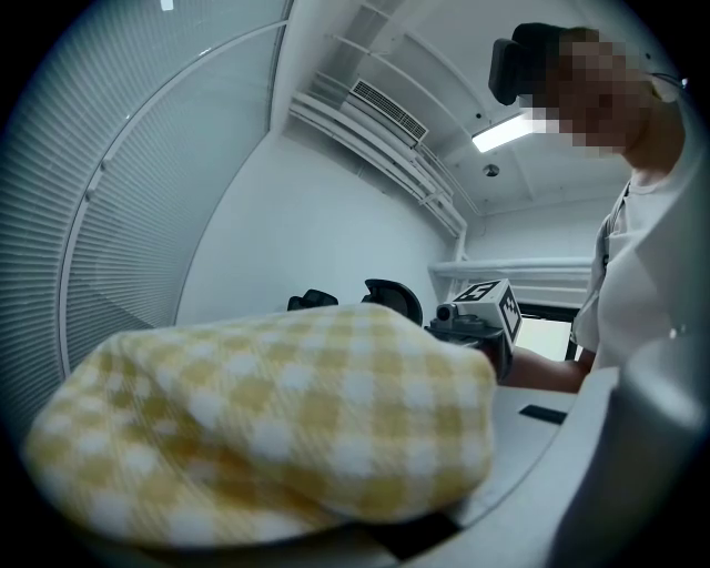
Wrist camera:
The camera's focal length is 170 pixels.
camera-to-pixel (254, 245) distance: 141 cm
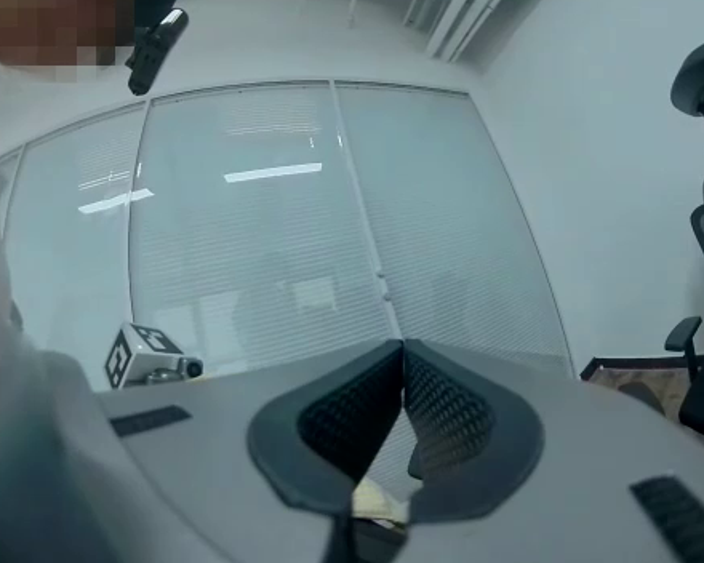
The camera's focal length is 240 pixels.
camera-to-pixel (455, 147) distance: 125 cm
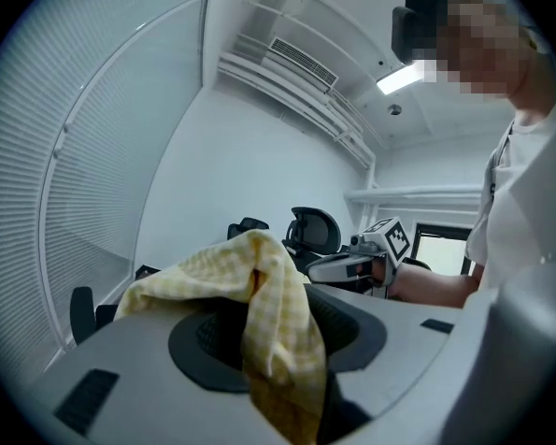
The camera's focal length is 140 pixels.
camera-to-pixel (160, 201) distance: 123 cm
